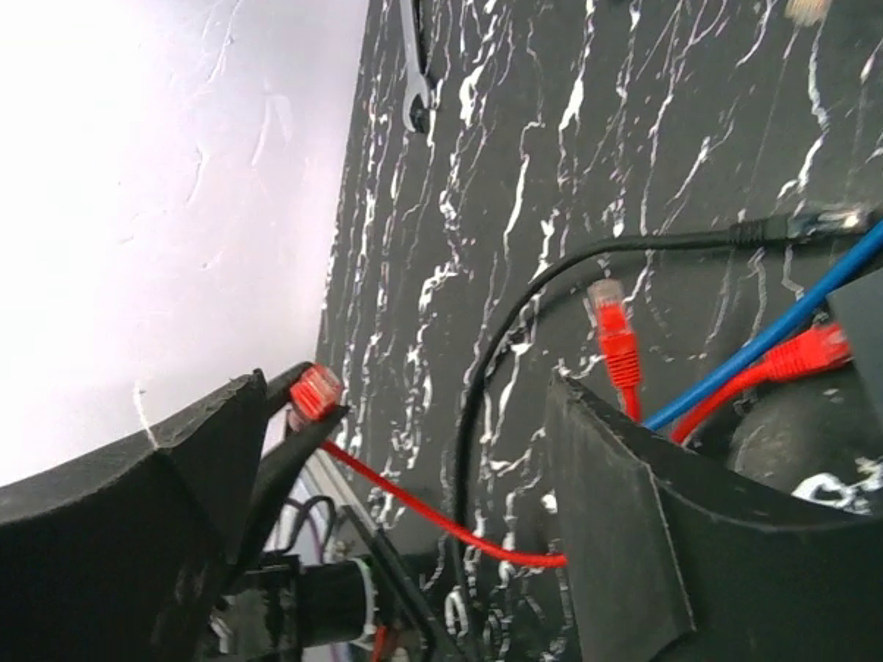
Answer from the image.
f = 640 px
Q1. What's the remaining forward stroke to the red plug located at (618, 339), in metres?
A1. 0.072 metres

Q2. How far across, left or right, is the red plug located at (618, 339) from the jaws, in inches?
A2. 3.2 inches to the right

